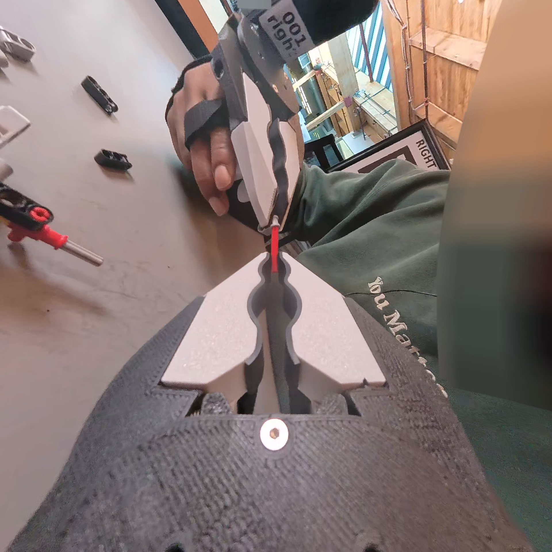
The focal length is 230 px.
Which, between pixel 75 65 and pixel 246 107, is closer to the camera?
pixel 246 107

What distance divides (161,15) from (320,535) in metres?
0.648

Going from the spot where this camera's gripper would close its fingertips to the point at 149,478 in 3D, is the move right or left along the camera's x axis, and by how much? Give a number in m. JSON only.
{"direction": "left", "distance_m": 0.024}

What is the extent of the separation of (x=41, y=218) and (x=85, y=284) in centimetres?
3.9

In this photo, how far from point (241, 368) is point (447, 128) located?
5574 mm

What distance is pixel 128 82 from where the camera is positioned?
22.5 centimetres

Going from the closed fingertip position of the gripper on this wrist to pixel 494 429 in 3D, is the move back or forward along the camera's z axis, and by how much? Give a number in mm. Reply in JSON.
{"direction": "forward", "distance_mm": 28}

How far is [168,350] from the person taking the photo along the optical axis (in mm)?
73

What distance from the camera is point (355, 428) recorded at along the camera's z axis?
0.051m

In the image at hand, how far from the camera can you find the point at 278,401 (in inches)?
8.71

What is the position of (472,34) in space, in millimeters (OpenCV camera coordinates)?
(2665, -3274, 3145)

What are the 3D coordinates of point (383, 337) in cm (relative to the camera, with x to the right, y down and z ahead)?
(3.6, 2.1, 7.8)

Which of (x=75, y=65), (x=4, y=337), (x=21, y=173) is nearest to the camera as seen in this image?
(x=4, y=337)

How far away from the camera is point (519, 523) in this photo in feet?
0.517

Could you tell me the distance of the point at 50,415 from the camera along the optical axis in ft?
0.279

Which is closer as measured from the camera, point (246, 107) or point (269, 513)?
point (269, 513)

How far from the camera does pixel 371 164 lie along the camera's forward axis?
726 millimetres

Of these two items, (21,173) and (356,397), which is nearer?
(356,397)

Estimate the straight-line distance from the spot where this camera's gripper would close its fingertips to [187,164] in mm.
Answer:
120

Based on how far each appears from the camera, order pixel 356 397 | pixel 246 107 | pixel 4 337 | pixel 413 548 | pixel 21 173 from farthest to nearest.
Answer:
pixel 246 107 → pixel 21 173 → pixel 4 337 → pixel 356 397 → pixel 413 548

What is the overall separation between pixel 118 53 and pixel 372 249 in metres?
0.349

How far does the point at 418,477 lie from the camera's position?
0.145 ft

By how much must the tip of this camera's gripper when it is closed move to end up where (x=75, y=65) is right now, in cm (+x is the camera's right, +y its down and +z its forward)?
(-14.8, -14.1, 1.8)

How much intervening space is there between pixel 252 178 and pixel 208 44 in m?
0.522

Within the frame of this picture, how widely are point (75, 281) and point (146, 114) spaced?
0.203 metres

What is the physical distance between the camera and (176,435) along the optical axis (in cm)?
5.0

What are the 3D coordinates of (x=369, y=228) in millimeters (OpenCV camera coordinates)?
(134, -68, 332)
